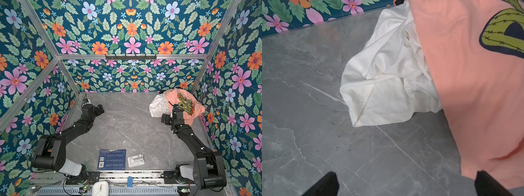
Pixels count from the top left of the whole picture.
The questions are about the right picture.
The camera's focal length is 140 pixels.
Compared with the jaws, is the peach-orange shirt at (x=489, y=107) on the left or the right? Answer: right
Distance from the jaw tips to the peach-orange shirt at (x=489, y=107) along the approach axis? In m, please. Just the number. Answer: 0.097
